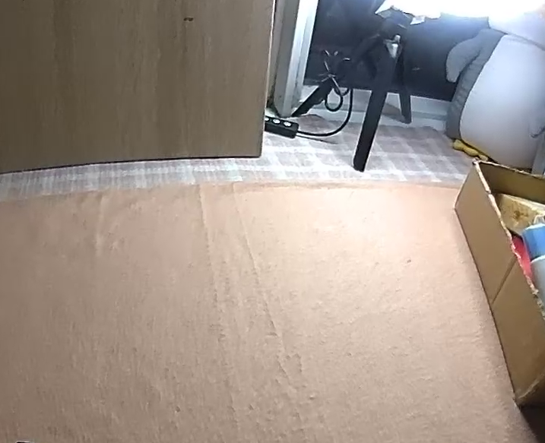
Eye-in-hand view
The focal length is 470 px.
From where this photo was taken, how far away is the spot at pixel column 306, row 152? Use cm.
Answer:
55.4
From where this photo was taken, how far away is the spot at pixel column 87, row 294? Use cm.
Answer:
33.8
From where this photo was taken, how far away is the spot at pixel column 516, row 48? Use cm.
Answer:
55.0
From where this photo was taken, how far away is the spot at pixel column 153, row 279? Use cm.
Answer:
36.1
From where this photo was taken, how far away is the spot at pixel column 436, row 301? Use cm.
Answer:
39.0
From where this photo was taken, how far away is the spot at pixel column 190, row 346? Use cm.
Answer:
31.6
